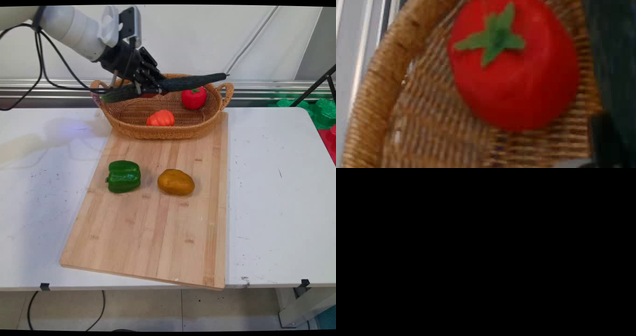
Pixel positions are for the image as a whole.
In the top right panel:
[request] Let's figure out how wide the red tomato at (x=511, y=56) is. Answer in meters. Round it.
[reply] About 0.07 meters, judging by the image.
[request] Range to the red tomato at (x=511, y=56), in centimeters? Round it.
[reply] It's about 34 centimeters away.
